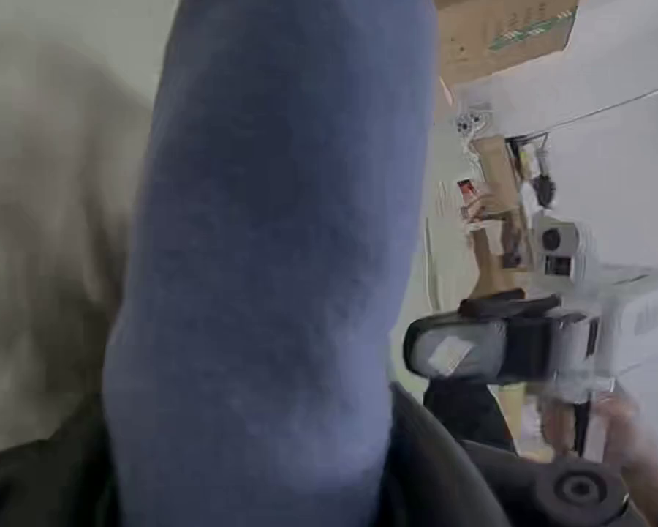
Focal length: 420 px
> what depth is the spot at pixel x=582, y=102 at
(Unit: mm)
It's 2648 millimetres away.
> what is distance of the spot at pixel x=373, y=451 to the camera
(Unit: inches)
It's roughly 2.9 inches from the lens.
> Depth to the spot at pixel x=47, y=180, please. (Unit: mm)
Around 102 millimetres.
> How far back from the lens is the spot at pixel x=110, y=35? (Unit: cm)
12.4 centimetres, roughly.
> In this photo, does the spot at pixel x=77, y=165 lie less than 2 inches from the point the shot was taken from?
no
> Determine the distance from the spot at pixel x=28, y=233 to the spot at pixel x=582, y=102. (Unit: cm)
I get 343.7 centimetres.
